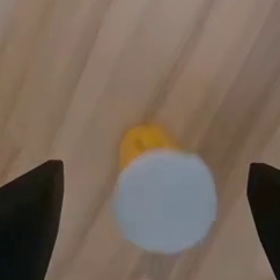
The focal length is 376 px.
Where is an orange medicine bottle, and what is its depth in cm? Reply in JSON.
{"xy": [163, 199], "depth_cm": 9.3}
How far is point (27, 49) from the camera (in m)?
0.145
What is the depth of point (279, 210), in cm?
8.9
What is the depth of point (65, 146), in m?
0.151
